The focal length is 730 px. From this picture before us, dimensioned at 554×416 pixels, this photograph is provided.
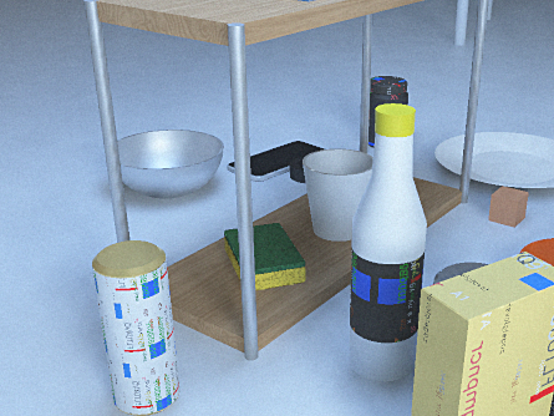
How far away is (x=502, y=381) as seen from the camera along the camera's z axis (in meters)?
0.438

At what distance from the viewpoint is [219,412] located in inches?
22.98

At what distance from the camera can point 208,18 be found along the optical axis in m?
0.553

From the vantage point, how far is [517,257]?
0.463 metres

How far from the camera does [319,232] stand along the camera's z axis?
822 millimetres

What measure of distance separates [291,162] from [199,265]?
0.306 metres

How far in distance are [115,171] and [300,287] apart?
0.209 metres

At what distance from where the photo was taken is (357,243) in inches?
22.61

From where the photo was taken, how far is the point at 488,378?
0.429m

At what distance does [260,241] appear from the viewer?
76.7 centimetres

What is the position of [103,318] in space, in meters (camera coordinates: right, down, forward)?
(-0.128, 0.082, 0.551)

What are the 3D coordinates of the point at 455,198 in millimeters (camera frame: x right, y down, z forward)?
(230, -12, 923)

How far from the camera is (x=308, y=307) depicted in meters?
0.706

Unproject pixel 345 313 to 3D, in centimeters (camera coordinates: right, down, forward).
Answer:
(6.8, 10.4, 71.0)
